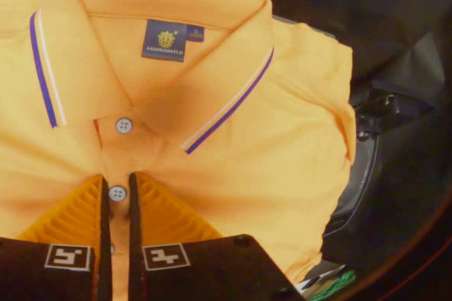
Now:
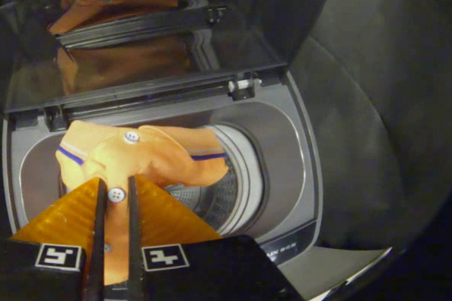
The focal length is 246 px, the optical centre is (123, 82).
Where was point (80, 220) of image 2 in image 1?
on the gripper
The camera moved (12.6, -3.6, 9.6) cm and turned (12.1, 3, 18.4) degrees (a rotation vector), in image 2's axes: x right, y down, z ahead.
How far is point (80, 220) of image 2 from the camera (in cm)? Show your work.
Match in image 1: it moves with the camera, so can't triangulate
Estimated depth: about 9.0 cm
